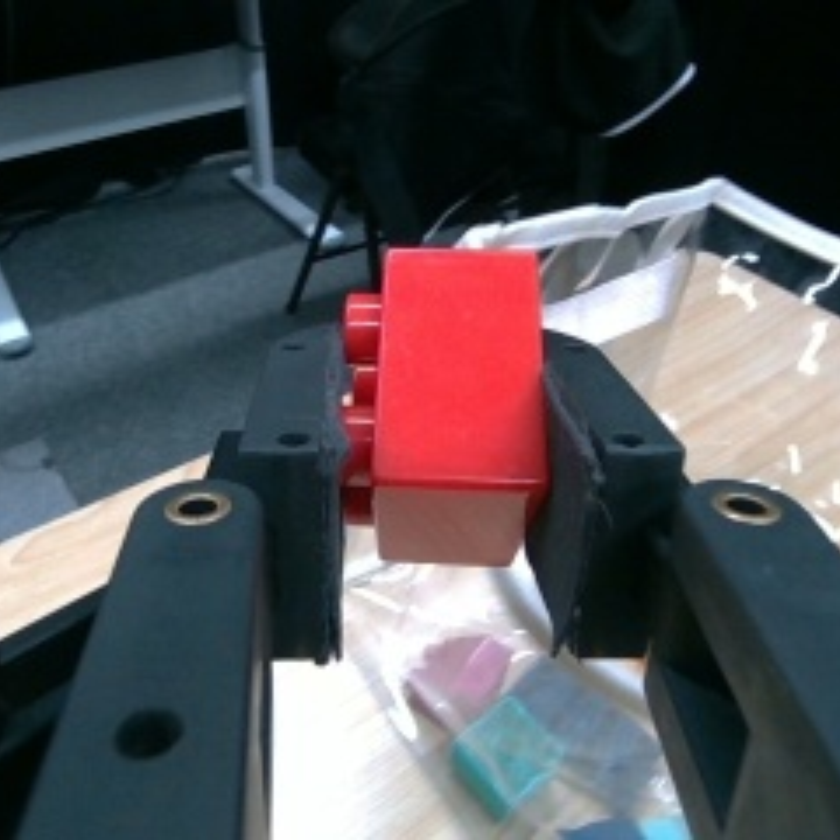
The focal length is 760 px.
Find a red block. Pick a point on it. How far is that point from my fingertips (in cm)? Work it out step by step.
Where the fingertips would meet: pixel (414, 387), depth: about 10.8 cm
Red block: pixel (449, 428), depth: about 10.0 cm
Ahead = object depth - fingertip depth = 10.0 - 10.8 = -0.8 cm
Right of the fingertips: about 0.4 cm
Down from the fingertips: about 0.6 cm
Distance = sqrt(ahead^2 + right^2 + down^2) = sqrt((-0.8)^2 + 0.4^2 + 0.6^2) = 1.1 cm
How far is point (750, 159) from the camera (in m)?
1.217
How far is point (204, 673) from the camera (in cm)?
5.7
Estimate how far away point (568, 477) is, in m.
0.089
